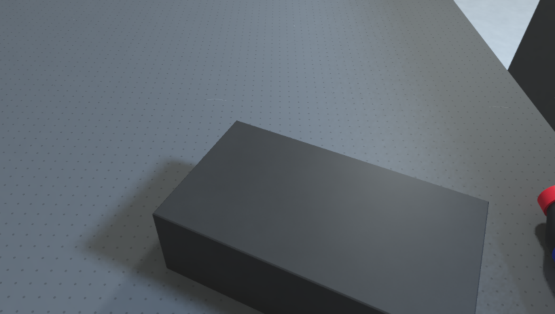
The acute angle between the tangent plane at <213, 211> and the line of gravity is 90°.
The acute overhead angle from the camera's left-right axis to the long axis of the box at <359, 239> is 25°.
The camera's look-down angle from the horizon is 43°.
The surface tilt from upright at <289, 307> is 0°.
